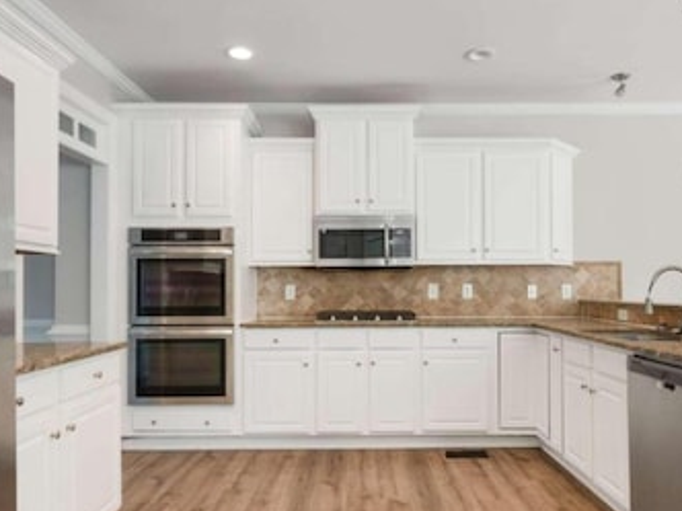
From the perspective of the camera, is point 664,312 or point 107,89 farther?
point 107,89

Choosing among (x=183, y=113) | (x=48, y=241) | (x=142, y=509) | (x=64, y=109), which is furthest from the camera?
(x=183, y=113)

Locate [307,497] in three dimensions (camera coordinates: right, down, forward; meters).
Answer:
(-0.18, 1.33, 2.66)

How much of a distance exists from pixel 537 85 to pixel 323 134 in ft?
5.57

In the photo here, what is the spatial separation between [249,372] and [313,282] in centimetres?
97

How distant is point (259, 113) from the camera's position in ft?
13.9

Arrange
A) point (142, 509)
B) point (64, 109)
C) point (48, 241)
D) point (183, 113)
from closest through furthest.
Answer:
point (48, 241) → point (142, 509) → point (64, 109) → point (183, 113)

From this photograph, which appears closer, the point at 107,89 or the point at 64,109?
the point at 64,109

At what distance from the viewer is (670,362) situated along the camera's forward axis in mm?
1922

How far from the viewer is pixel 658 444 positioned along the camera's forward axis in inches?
76.8

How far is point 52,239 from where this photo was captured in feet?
6.64

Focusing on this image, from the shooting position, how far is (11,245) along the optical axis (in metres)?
1.29

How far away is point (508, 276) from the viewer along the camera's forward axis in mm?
4084

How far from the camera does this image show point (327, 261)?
371cm

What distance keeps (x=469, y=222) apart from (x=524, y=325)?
898 millimetres

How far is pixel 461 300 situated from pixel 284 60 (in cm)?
231

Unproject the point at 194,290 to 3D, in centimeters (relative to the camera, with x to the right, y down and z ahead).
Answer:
(-102, 25, 350)

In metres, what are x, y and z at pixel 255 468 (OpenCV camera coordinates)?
(-0.53, 1.37, 3.12)

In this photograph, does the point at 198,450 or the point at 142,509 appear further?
the point at 198,450

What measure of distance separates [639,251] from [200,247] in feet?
11.8

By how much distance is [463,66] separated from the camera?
3449 millimetres

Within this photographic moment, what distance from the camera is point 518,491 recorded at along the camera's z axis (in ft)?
8.83

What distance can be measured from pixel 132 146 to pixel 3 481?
9.06ft
